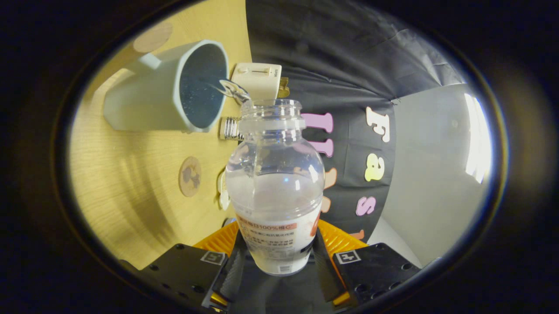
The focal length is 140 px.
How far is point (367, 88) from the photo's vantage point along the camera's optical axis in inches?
35.40

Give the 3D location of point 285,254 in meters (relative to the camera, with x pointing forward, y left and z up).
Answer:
(0.089, -0.002, -0.081)

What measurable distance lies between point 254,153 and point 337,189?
3.184 ft

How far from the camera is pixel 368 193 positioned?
1034 millimetres

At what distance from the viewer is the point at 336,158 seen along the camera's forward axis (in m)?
0.924

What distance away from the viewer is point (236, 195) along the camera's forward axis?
8.0 cm

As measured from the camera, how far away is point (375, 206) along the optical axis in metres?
1.079

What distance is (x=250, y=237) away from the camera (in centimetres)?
8.7

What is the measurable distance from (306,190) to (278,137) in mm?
37

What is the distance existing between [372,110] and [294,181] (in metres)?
1.331

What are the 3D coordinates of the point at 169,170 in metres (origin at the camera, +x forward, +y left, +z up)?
(0.149, 0.153, -0.013)

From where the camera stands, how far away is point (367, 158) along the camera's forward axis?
1005 mm

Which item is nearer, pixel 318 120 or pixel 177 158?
pixel 177 158

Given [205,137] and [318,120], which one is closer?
[205,137]

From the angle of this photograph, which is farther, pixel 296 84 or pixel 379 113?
pixel 379 113

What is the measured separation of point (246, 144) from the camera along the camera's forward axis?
3.28 inches

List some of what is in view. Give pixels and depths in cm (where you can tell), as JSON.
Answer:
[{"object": "round coaster", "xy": [189, 176], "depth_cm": 20.4}, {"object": "pale cup", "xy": [161, 93]}, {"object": "open bottle", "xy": [275, 188], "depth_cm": 7.4}, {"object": "wooden table", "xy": [126, 196]}]

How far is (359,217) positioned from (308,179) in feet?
4.147
